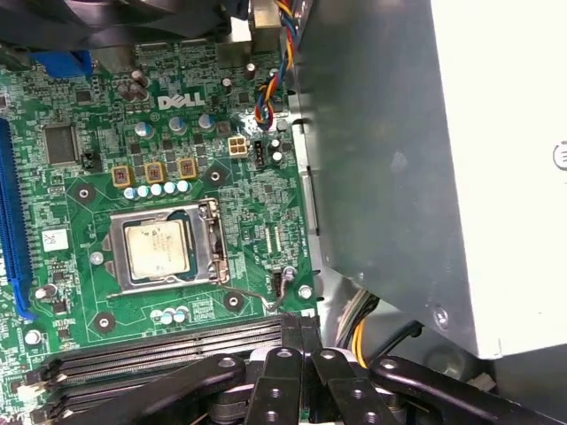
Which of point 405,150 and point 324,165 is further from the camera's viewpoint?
point 324,165

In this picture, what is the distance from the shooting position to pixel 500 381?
222mm

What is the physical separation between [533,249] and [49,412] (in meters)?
0.23

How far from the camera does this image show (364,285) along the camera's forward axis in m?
0.15

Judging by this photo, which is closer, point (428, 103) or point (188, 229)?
point (428, 103)

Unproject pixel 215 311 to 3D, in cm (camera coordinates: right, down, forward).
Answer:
(-4.0, 5.5, 21.1)

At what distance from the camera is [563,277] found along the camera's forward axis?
0.08 m

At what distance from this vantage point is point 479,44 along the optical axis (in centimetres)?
7.4

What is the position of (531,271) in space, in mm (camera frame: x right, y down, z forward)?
(55, 11, 76)

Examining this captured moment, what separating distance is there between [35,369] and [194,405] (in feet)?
0.46

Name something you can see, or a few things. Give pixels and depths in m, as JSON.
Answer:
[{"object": "green motherboard", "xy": [80, 114], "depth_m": 0.201}, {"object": "grey power supply box", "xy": [426, 158], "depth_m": 0.085}, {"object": "cpu", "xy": [157, 249], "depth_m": 0.201}]

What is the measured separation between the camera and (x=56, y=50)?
0.15 metres

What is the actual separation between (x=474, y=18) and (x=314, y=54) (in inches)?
4.23

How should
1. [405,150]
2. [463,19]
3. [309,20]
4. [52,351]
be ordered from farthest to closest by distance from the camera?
[52,351] → [309,20] → [405,150] → [463,19]

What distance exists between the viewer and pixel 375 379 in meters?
0.10

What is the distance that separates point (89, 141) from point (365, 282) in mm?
172

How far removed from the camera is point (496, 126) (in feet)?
0.24

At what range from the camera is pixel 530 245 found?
0.08 metres
